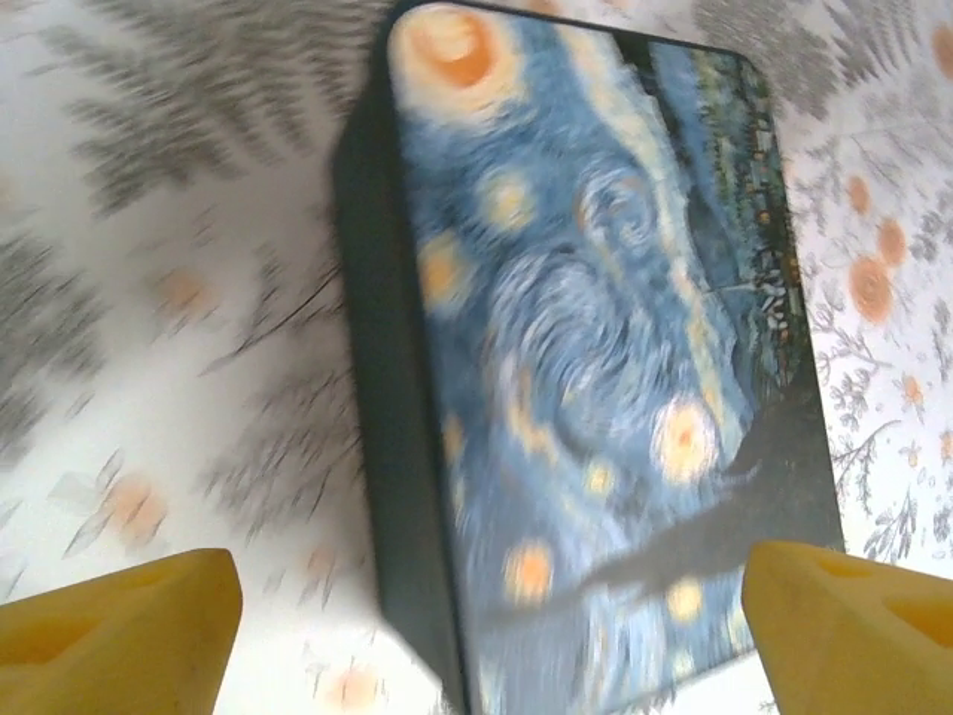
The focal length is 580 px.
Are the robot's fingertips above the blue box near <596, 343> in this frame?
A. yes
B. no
B. no

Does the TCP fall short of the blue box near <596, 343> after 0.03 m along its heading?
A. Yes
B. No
A. Yes

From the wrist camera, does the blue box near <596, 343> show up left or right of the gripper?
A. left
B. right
B. right

